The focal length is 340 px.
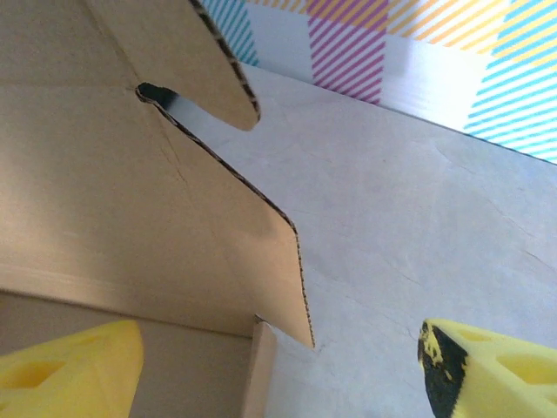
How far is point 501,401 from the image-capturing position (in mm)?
61

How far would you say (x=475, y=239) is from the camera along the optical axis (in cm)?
26.5

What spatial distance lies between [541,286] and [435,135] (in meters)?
0.157

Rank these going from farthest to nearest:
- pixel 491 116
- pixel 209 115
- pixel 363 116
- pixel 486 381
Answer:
1. pixel 209 115
2. pixel 363 116
3. pixel 491 116
4. pixel 486 381

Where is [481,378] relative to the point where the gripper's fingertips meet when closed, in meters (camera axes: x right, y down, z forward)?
(0.039, -0.002, -0.026)

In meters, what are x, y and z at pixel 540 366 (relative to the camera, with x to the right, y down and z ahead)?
(0.054, 0.032, 0.070)

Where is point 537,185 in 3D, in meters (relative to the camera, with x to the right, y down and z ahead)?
(0.217, -0.021, 0.279)

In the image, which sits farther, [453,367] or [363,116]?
[363,116]

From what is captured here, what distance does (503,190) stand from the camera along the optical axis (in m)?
0.282

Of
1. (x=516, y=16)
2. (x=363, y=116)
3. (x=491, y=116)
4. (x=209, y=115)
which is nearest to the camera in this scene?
(x=516, y=16)

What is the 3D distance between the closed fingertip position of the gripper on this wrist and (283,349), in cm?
16.9

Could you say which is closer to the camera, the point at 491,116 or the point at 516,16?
the point at 516,16

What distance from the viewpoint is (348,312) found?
0.831ft

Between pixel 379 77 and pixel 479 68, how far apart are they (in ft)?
0.305

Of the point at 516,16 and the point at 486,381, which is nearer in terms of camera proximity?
the point at 486,381

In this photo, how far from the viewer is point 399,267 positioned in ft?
0.866

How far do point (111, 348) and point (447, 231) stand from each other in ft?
0.862

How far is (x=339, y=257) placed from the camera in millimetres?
278

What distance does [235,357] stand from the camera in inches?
9.72

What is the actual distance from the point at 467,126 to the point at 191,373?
12.47 inches

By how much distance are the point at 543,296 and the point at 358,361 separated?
13.6cm

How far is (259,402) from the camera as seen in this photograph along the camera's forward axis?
0.223 m

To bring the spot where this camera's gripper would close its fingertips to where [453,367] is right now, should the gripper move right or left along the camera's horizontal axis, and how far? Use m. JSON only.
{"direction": "right", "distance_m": 0.039}

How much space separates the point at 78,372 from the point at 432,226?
26.9 centimetres

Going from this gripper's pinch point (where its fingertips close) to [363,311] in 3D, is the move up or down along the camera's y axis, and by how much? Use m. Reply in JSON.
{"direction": "down", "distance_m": 0.039}

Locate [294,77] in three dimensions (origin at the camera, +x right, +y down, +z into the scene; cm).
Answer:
(2.5, -16.4, 41.9)

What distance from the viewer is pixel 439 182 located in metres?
0.298
